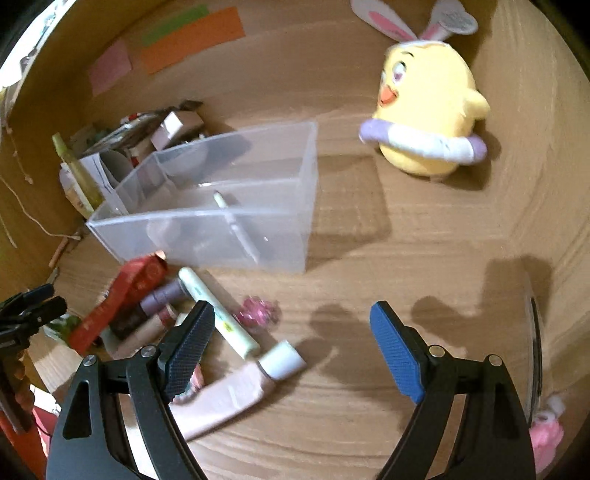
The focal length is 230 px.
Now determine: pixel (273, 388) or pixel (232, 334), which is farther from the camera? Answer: Pixel (232, 334).
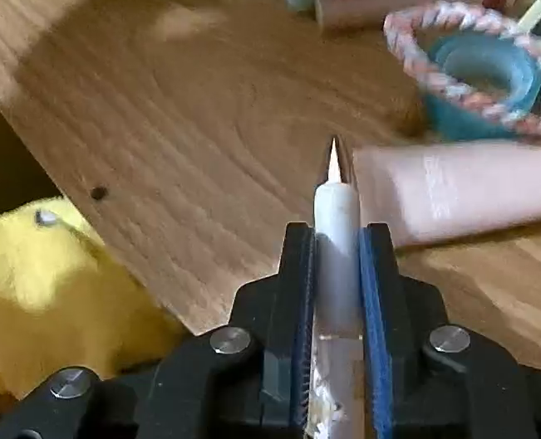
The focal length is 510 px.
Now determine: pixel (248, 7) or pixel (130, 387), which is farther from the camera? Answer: Pixel (248, 7).
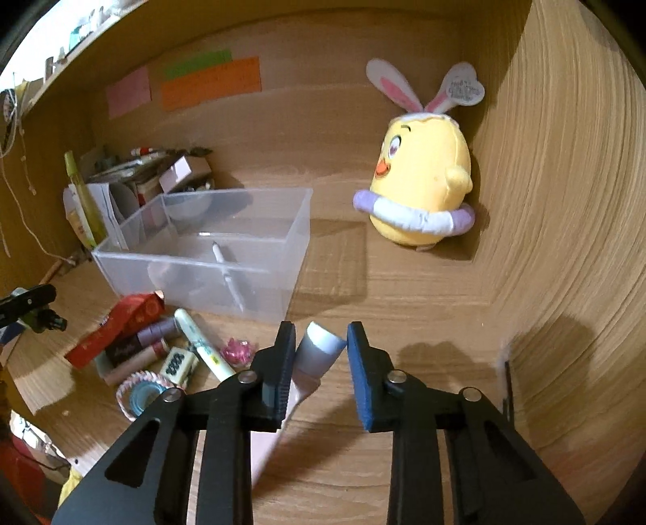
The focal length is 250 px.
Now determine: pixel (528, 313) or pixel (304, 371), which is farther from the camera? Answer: Pixel (528, 313).
